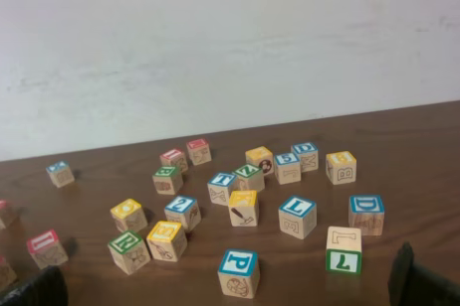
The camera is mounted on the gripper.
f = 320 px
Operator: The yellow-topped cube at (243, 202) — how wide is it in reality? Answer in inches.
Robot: 1.3
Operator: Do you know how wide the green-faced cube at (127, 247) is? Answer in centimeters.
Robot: 3.9
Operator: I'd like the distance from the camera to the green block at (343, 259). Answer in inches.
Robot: 11.4
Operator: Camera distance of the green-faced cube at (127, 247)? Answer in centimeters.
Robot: 32.9
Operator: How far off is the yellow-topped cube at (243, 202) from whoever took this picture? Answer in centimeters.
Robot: 36.5
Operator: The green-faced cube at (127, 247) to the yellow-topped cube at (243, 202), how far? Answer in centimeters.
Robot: 13.3
